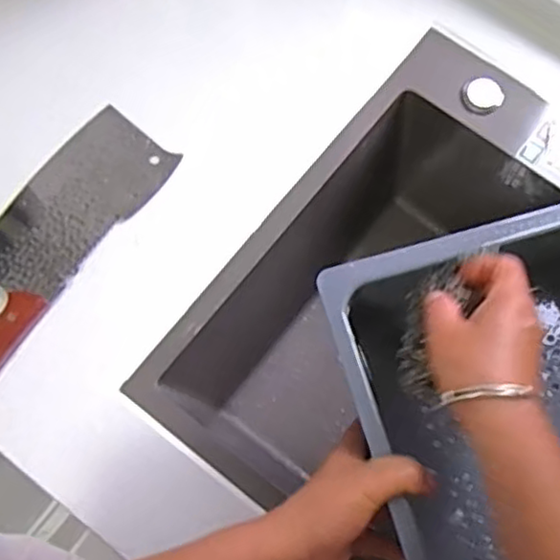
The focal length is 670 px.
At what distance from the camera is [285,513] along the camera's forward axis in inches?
15.78

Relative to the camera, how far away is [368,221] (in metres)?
0.820

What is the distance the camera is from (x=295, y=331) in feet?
2.557

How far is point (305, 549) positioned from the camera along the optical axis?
0.387 metres

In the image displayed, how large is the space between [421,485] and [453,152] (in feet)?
1.678

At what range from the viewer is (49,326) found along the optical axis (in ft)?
1.992

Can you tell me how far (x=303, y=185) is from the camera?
622 mm

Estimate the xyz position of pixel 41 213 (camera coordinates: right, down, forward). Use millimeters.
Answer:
(-213, -57, 642)

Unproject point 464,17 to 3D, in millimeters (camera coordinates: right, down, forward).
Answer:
(218, -302, 796)

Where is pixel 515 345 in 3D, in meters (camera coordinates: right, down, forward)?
(0.140, 0.039, 0.387)

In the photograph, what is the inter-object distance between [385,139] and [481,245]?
241 mm

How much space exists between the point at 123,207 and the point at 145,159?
50mm

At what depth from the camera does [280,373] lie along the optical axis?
77.9 centimetres

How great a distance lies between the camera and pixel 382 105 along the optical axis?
2.110 ft

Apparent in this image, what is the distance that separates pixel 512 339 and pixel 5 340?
425 mm

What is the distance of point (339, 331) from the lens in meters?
0.450

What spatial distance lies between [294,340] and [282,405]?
7.7 centimetres
